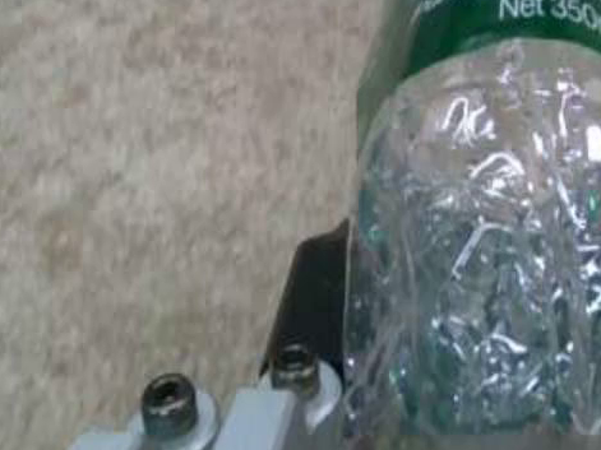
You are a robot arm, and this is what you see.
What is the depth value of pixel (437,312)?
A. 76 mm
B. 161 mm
A. 76 mm
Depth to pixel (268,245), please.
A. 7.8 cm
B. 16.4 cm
B. 16.4 cm
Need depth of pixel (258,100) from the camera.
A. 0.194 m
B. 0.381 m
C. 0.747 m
A. 0.194 m
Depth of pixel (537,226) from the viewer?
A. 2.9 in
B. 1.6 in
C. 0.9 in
A. 2.9 in
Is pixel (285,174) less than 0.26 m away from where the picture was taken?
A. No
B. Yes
B. Yes
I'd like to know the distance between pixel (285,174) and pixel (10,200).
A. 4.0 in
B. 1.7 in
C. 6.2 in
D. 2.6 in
D. 2.6 in
